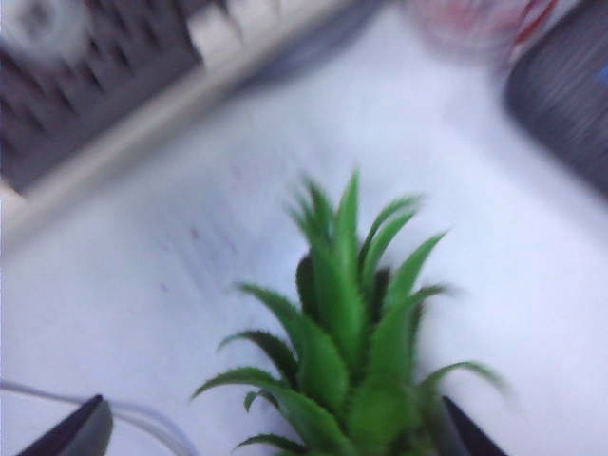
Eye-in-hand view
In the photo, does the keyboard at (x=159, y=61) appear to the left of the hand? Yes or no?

yes

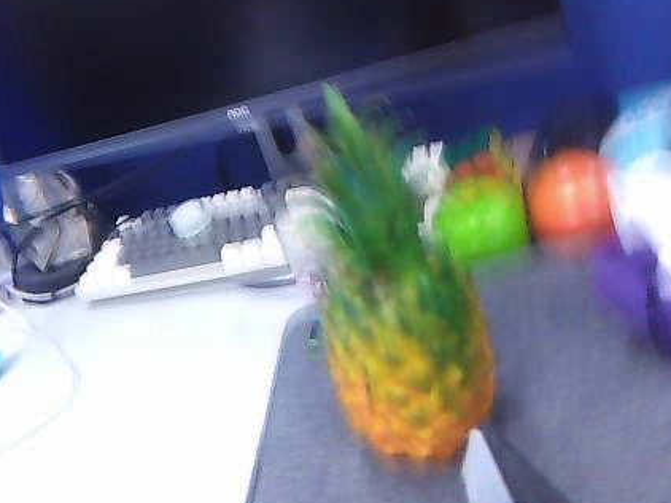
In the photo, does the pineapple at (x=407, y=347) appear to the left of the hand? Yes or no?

no

